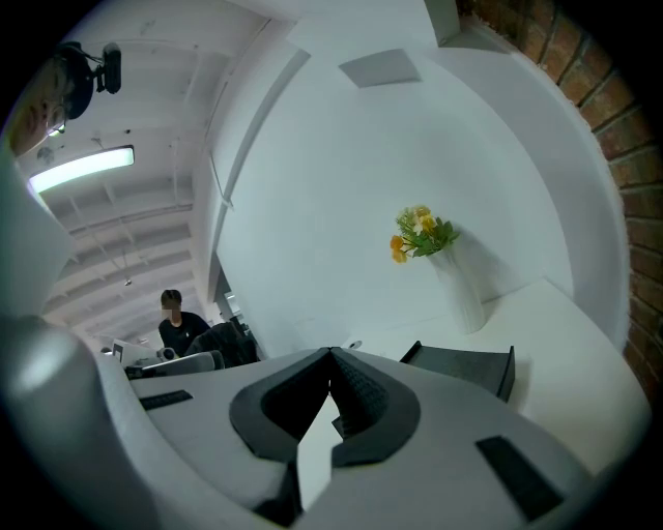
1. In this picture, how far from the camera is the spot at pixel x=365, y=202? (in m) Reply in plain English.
The spot at pixel x=365, y=202 has a depth from the camera of 0.524 m.
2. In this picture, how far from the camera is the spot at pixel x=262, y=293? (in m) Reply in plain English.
The spot at pixel x=262, y=293 has a depth from the camera of 1.220 m.
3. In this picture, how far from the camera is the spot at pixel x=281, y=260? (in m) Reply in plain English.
The spot at pixel x=281, y=260 has a depth from the camera of 0.925 m.
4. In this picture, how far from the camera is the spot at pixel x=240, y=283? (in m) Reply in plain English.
The spot at pixel x=240, y=283 has a depth from the camera of 1.501 m.
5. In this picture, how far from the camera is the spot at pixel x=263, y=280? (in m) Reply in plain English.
The spot at pixel x=263, y=280 has a depth from the camera of 1.143 m.
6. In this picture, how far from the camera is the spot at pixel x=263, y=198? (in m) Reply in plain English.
The spot at pixel x=263, y=198 has a depth from the camera of 0.882 m.
